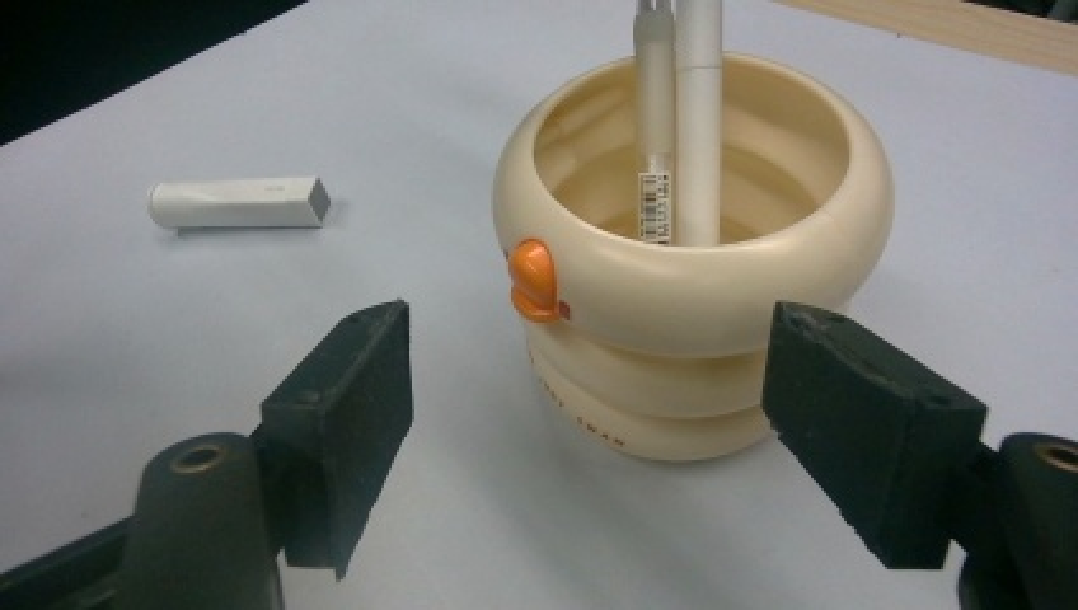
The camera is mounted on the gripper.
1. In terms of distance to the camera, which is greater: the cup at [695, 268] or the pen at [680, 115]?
pen
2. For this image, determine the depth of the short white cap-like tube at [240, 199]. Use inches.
10.9
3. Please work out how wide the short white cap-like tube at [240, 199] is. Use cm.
2.3
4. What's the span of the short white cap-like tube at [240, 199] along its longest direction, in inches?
3.6
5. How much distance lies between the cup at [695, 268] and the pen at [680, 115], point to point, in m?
0.062
